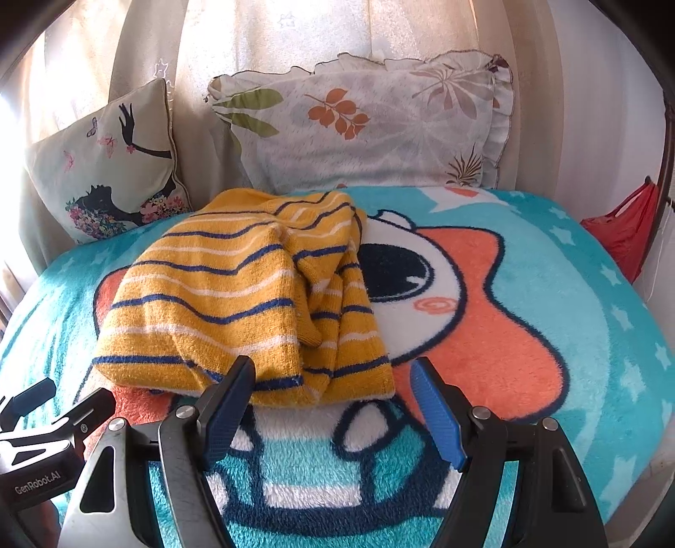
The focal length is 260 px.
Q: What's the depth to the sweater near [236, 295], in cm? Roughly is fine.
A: approximately 15 cm
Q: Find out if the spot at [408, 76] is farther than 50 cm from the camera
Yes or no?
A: no
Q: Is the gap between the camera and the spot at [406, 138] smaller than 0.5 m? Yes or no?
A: yes
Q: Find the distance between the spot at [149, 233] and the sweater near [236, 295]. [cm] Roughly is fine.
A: approximately 34 cm
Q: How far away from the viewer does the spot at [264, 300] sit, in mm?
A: approximately 142 mm
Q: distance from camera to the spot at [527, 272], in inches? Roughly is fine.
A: approximately 9 in
